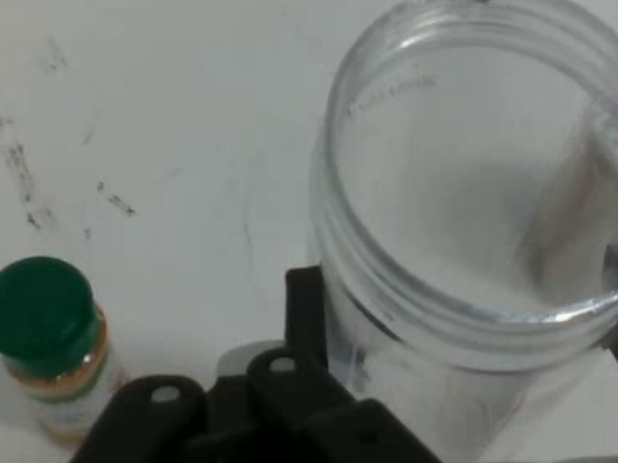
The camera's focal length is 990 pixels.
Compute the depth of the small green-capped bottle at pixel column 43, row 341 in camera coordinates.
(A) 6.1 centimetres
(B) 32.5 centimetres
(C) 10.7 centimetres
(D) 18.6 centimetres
B
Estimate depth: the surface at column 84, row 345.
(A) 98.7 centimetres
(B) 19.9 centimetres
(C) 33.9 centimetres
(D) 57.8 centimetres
C
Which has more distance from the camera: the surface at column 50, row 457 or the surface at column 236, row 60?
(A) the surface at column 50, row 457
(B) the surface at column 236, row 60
B
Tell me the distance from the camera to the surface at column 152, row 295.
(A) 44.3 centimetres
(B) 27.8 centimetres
A
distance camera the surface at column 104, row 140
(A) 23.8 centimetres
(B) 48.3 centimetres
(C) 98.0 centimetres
B
